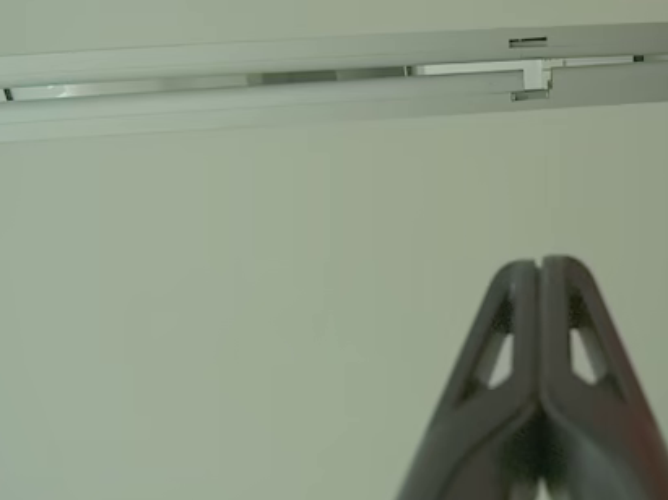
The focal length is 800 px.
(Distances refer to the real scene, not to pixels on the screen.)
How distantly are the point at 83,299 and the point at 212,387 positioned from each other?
0.121m

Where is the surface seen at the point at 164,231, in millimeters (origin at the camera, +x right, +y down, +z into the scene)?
(-122, -15, 641)

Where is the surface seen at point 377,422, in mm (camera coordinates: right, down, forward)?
(39, 148, 699)

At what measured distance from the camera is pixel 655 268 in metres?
0.598

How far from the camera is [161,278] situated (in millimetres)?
659

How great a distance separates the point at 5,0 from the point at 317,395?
14.63 inches

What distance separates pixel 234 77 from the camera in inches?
22.91

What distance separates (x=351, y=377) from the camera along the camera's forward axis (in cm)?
68.1

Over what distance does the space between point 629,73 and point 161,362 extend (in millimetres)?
435

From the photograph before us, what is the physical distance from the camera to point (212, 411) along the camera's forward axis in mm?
712

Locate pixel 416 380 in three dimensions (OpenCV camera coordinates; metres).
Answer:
(0.071, 0.110, 0.679)

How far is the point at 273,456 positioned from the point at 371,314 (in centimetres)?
16.8

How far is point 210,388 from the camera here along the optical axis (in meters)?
0.702

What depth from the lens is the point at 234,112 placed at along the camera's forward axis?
589 mm

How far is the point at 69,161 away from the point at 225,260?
0.130 m

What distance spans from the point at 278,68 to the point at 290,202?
101 millimetres

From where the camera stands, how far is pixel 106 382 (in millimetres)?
710

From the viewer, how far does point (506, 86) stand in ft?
1.817
